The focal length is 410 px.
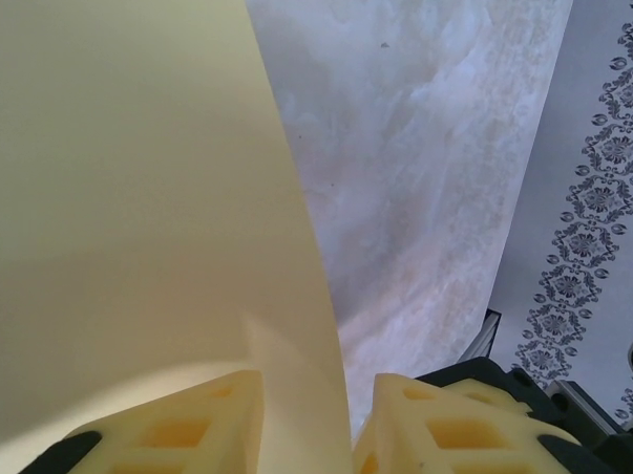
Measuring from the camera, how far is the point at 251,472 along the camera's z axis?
0.263ft

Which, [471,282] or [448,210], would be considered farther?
[471,282]

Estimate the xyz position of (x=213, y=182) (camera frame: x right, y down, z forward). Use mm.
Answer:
(-27, -14, 109)

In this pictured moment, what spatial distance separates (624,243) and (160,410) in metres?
0.586

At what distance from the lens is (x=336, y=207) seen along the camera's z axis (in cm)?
16.1

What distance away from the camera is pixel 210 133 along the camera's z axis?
104 mm

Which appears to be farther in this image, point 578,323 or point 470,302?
point 578,323

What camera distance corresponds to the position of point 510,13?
0.254m

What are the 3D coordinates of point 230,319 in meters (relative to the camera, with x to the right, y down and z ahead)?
(-0.027, 0.026, 0.130)

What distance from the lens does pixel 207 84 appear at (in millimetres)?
99

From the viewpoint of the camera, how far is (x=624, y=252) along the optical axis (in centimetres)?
50.0

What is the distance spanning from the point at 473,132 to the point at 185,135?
21.8 centimetres

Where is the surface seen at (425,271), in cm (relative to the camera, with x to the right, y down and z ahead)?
(7.2, 2.2, 27.1)

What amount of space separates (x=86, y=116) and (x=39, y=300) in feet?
0.125

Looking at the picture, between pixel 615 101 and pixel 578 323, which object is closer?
pixel 615 101

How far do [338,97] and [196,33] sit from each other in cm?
6.0

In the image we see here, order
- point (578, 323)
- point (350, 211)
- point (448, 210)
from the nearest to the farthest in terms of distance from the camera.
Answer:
point (350, 211), point (448, 210), point (578, 323)

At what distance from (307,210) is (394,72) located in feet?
0.225

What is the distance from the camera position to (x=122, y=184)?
8.9 cm

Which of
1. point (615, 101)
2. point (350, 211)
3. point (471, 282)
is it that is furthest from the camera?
point (615, 101)

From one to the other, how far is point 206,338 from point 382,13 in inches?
4.97

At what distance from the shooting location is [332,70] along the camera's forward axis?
0.442 ft

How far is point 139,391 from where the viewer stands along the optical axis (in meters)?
0.109
